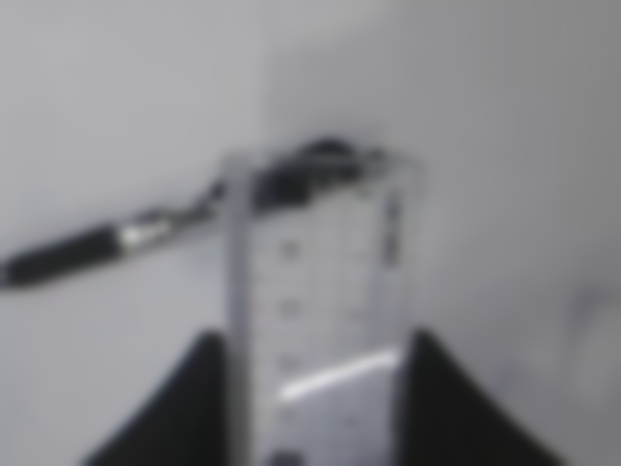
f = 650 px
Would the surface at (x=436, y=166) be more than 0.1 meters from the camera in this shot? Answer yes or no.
Yes.
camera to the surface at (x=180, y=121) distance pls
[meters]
0.220 meters.
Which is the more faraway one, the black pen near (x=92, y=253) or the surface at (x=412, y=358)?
The black pen near (x=92, y=253).
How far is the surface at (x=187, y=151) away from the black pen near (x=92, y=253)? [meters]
0.046 meters.
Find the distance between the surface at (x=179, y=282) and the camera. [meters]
0.226 meters.
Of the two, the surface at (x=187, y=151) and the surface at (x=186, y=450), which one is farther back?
The surface at (x=187, y=151).
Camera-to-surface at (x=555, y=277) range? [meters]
0.215 meters.
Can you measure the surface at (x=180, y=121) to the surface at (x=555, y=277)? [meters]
0.136 meters.
